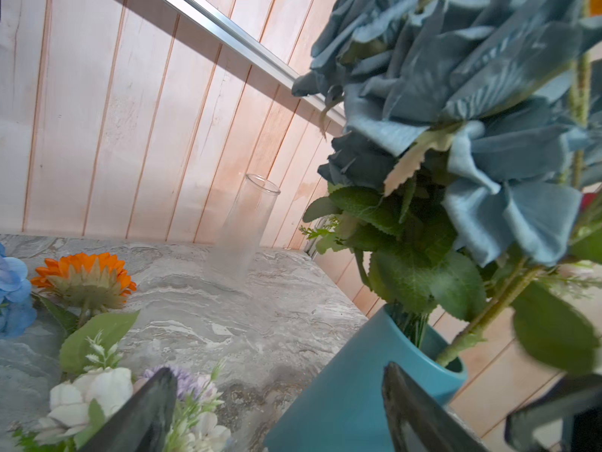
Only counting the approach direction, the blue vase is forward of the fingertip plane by 64 millimetres.
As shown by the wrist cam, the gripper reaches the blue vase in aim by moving down.
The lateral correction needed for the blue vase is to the right.
